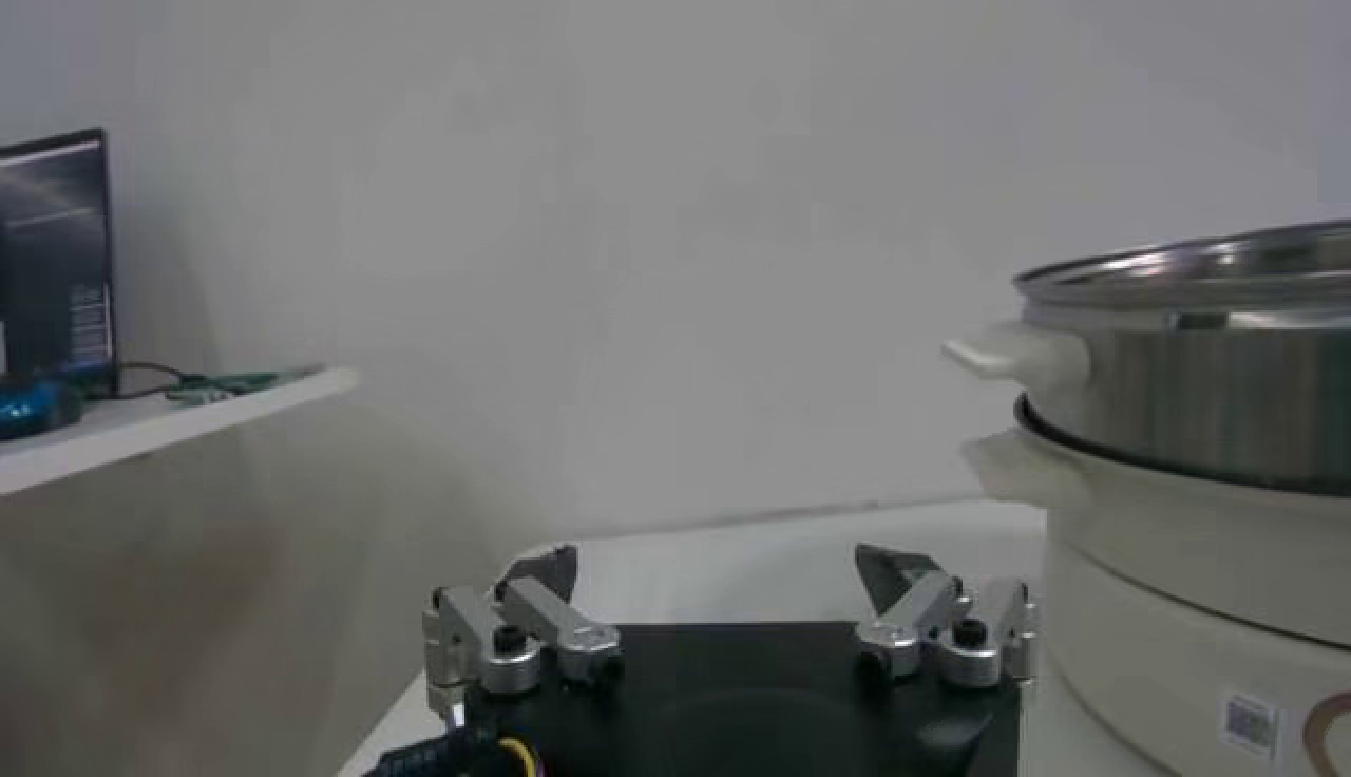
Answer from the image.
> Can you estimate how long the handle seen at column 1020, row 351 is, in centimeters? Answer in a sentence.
Lengthwise, the handle seen at column 1020, row 351 comes in at around 7.1 centimeters.
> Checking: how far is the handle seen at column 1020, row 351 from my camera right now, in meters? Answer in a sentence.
The estimated depth of the handle seen at column 1020, row 351 from the camera is 0.307 meters.
